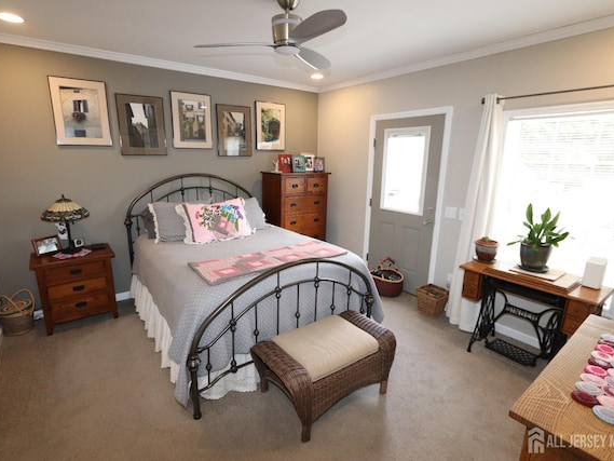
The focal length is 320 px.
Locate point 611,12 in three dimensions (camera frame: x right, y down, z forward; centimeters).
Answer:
(203, -146, 222)

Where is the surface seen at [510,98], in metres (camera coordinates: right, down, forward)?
(1.74, -1.13, 2.81)

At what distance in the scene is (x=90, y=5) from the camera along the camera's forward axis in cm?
208

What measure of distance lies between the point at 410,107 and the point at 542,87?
123cm

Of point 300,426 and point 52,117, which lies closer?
point 300,426

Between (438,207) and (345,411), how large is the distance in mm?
2315

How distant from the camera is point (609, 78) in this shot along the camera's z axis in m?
2.35

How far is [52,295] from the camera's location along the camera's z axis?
275 cm

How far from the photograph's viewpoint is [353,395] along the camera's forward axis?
225 cm

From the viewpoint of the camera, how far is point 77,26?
7.96 ft

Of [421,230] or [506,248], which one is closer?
[506,248]

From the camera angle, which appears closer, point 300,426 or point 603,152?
point 300,426

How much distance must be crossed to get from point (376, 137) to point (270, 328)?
9.21 ft

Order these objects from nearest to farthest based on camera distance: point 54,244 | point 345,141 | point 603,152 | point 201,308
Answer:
point 201,308
point 603,152
point 54,244
point 345,141

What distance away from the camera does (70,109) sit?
298cm

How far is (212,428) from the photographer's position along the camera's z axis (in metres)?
1.94

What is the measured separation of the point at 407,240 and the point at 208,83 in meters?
2.98

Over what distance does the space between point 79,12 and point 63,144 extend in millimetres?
1299

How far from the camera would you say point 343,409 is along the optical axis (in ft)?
6.94

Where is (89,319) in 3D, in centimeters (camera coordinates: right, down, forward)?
(-217, 88, 313)

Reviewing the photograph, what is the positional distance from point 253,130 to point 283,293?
8.63 feet

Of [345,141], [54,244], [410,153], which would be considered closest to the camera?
[54,244]

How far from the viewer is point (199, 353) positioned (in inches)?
75.4
